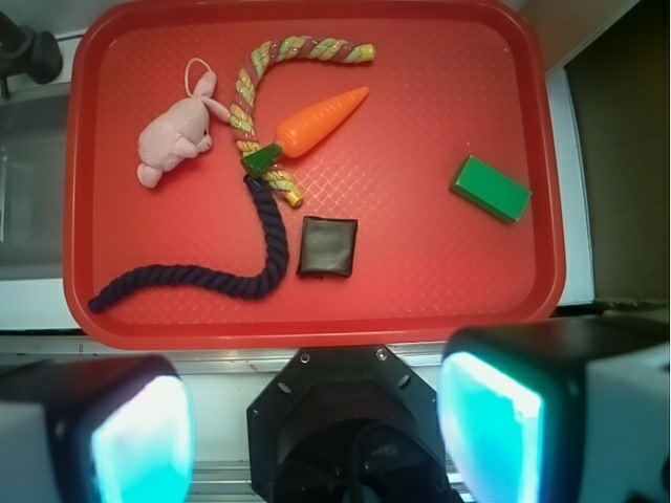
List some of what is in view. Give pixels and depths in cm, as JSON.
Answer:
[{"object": "green block", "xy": [490, 189], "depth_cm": 29.9}]

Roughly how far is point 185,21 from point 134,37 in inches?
2.07

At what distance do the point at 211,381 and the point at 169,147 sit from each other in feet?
0.676

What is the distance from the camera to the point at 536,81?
0.303 m

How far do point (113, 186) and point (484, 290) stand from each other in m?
0.350

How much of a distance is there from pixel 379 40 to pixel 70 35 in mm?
310

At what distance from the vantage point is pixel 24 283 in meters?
0.316

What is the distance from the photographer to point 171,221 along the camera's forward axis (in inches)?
12.11

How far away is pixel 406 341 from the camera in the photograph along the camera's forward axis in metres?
0.289

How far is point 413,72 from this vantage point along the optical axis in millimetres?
316

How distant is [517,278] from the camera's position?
30.8 centimetres

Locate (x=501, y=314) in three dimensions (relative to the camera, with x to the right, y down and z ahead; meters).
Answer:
(0.163, 0.052, 0.302)

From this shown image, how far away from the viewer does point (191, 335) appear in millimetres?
287

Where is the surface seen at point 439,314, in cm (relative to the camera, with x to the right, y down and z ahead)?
(10.7, 5.2, 30.5)

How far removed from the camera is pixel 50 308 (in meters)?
0.314
